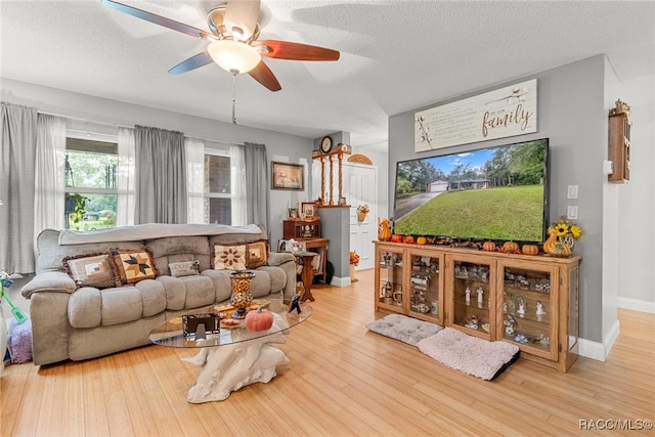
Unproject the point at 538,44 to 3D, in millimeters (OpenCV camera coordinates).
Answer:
(1647, -1356, 2371)

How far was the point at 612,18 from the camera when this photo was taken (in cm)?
204

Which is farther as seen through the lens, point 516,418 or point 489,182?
point 489,182

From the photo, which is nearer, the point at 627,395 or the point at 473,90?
the point at 627,395

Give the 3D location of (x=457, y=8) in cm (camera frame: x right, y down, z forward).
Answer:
(84, -134, 195)

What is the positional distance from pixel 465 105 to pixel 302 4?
7.11ft

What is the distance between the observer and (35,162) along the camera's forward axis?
3.18 meters

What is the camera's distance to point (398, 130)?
3.99 m

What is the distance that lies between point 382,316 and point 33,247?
380 centimetres

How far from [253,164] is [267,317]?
3132 mm

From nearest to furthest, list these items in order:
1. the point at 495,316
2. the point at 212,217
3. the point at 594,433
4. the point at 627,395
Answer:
the point at 594,433, the point at 627,395, the point at 495,316, the point at 212,217

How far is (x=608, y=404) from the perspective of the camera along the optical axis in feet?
6.35

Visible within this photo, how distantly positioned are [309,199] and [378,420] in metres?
4.04

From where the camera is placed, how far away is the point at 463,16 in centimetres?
203

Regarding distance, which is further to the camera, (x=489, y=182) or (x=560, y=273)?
(x=489, y=182)

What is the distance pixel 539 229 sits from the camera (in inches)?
104

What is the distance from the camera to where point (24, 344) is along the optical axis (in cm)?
244

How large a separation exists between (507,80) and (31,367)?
4823 mm

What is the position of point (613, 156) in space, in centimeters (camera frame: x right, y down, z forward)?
(242, -53, 258)

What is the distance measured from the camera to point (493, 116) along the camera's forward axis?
3.09m

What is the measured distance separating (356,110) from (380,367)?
117 inches

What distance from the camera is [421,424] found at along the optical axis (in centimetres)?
175

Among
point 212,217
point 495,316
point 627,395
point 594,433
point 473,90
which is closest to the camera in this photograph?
point 594,433
